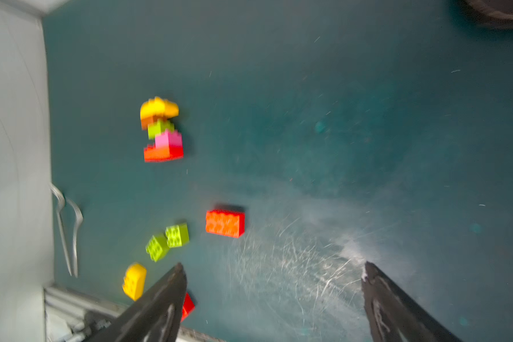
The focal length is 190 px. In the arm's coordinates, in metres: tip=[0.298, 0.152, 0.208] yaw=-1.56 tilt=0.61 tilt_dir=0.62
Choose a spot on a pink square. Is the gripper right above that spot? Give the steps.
Pink square: at (168, 139)
Where the gripper would land: (320, 208)
Error right in the picture ≈ -0.259 m
Error up in the picture ≈ 0.103 m
Picture right, in the arm's axes = (cos(yaw), sin(yaw)) = (cos(-1.56), sin(-1.56)) = (0.011, -1.000)
Picture up, in the arm's axes = (-sin(yaw), cos(yaw)) = (1.000, 0.011)
Move = error right * picture right + error up * picture up = -0.259 * (0.011, -1.000) + 0.103 * (1.000, 0.011) = (0.100, 0.260) m
New position = tip + move = (0.298, 0.152) + (0.100, 0.260) = (0.398, 0.412) m
Distance to move = sqrt(0.100^2 + 0.260^2) = 0.279 m
Lined up (within 0.02 m)? 0.279 >= 0.02, so no
